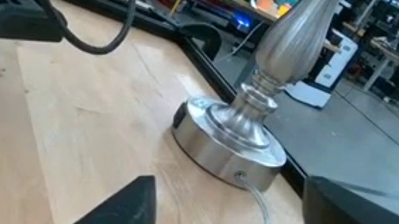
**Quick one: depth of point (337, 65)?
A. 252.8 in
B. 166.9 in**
B

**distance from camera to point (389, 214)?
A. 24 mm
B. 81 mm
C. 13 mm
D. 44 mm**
B

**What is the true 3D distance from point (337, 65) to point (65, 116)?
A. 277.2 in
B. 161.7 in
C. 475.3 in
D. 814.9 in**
B

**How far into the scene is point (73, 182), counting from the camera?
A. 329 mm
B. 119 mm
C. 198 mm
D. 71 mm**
A

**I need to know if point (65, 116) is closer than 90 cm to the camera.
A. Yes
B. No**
A

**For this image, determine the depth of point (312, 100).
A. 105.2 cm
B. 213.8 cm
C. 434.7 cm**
C

